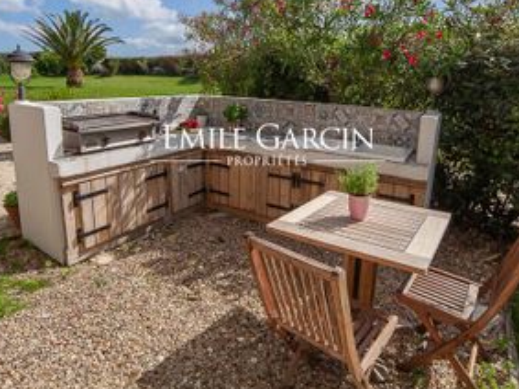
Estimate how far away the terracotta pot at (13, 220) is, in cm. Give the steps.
Edges: (10, 205), (19, 232)
Physical size ≈ 32.3 cm
Size in pixels = √((19 - 10)² + (232 - 205)²) = 28 px
Focal length ≈ 350 px
Distance from the camera = focal length × physical size / size in pixels = 350 × 32.3 / 28 = 403.7 cm
